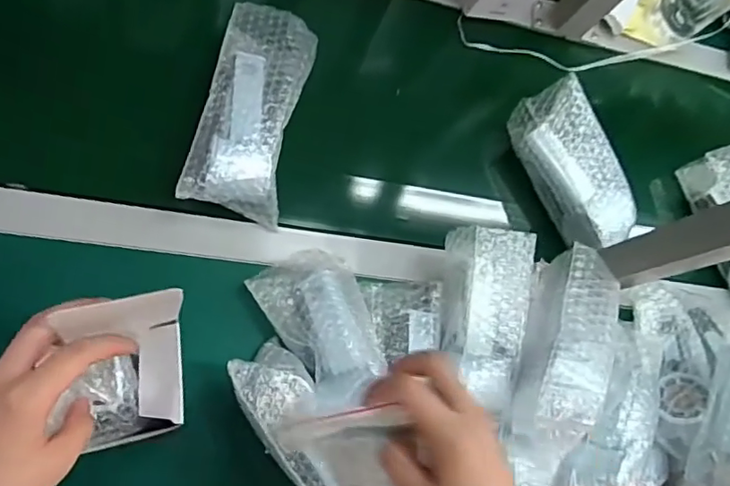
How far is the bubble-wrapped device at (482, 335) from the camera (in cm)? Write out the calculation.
Endpoints: (520, 231), (497, 421)
Physical span ≈ 18.8 cm
Apparent span = sqrt((520 - 497)^2 + (421 - 231)^2) = 191 px
Focal length ≈ 560 px
Depth = focal length * physical span / apparent span = 560 * 18.8 / 191 = 55.1 cm
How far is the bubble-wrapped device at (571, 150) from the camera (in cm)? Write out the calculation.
Endpoints: (536, 95), (611, 245)
Physical span ≈ 19.1 cm
Apparent span = sqrt((611 - 536)^2 + (245 - 95)^2) = 168 px
Depth = focal length * physical span / apparent span = 560 * 19.1 / 168 = 63.7 cm
